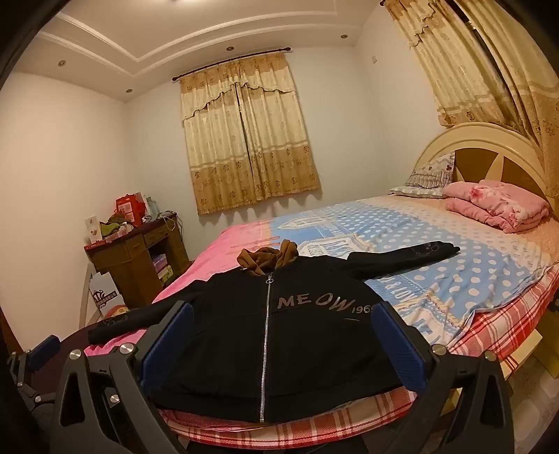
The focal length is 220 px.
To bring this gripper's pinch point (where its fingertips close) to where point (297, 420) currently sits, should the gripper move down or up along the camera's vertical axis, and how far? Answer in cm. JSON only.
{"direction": "down", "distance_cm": 22.5}

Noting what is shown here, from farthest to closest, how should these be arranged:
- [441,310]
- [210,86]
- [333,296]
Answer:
[210,86]
[333,296]
[441,310]

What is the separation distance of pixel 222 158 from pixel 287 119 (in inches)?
33.26

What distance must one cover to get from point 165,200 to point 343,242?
233.0cm

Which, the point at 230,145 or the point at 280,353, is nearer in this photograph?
the point at 280,353

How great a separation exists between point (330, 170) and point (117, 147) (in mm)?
2624

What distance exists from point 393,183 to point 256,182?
155.6cm

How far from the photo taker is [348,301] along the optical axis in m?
0.430

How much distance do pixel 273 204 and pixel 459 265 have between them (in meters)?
2.088

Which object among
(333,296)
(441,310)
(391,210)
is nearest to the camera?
(441,310)

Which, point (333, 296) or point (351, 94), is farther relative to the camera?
point (351, 94)

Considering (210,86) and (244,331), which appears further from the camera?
(210,86)

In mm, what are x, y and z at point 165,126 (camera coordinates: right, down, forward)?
(-1434, -1427, 2104)

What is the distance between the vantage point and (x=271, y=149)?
2.179m

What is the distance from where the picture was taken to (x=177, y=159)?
7.294 feet

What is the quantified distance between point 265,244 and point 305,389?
2.575ft

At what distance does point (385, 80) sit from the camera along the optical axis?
153.1cm

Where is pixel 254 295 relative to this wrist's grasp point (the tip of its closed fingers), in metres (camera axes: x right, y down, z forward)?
(-0.069, 0.105, 0.422)

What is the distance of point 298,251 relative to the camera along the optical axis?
2.711ft

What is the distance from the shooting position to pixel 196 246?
2.504 meters

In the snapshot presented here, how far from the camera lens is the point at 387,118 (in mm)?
1825

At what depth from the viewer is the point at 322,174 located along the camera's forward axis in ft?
7.471

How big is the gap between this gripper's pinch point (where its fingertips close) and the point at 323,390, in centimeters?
22.5

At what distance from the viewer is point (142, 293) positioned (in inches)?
58.98

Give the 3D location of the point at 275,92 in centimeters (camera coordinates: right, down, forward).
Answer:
(-5.7, -168.6, 199.6)

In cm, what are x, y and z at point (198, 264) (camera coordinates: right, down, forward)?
(-37.3, 10.5, 92.1)

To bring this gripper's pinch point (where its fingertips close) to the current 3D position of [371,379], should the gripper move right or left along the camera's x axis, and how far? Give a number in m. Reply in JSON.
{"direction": "right", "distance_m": 0.128}
